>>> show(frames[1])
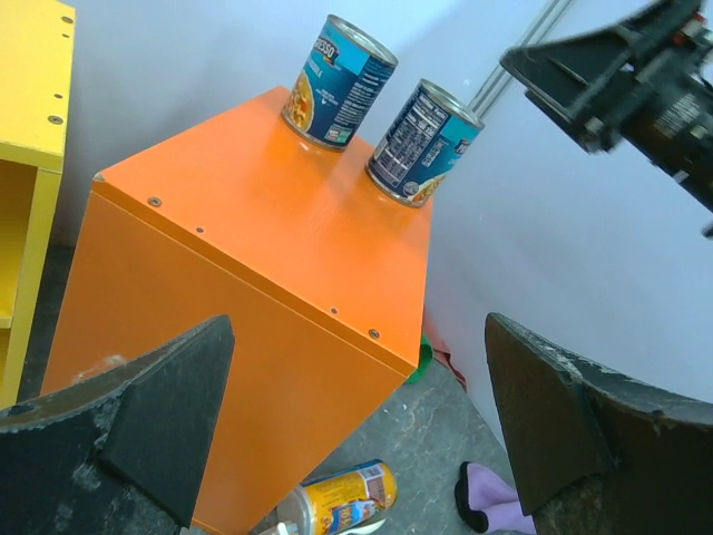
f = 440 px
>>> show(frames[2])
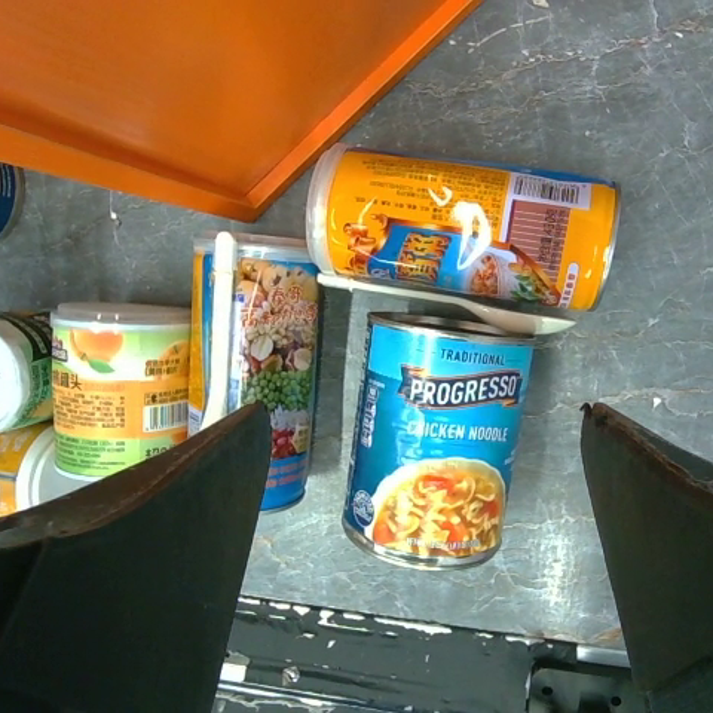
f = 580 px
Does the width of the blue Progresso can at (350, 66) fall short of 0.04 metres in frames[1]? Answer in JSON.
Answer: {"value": false}
